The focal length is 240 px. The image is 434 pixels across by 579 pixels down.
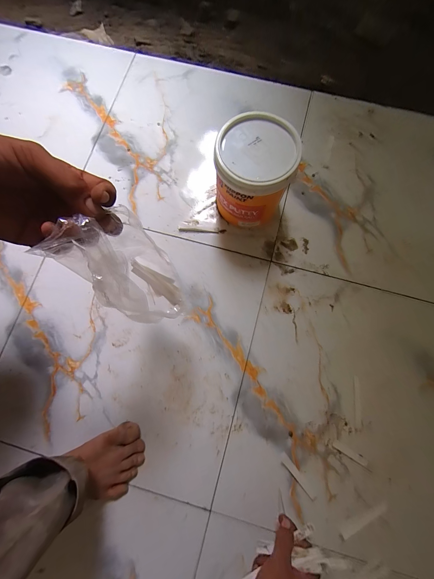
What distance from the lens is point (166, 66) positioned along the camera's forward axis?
2.198 ft

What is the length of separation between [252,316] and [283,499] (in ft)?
1.129

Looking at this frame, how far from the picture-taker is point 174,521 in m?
0.454

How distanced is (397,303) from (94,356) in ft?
2.162

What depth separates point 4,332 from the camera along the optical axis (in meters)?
0.525

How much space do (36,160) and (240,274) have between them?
0.418m

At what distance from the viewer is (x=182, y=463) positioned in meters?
0.475

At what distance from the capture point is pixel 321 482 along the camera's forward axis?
0.463m

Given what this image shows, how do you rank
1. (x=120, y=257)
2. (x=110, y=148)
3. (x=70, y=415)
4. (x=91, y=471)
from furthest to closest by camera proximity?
(x=110, y=148)
(x=70, y=415)
(x=91, y=471)
(x=120, y=257)

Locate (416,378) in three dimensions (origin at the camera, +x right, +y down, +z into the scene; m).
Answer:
(0.405, 0.180, 0.495)

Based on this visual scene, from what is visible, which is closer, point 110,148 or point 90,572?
point 90,572

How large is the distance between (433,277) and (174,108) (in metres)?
0.755

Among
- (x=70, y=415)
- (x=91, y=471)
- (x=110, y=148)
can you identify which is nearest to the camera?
(x=91, y=471)

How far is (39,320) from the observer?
0.524 meters

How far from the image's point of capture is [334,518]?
446 millimetres

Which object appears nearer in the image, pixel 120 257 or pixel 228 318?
pixel 120 257

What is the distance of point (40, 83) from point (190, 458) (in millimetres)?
1010

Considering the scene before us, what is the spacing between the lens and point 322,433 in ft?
1.570

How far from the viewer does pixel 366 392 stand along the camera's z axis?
0.493 metres

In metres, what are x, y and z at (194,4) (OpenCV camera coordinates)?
(-0.069, -0.879, 0.753)

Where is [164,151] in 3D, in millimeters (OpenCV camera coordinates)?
(-134, -349, 618)

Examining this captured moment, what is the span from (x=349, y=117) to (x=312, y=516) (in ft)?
2.978
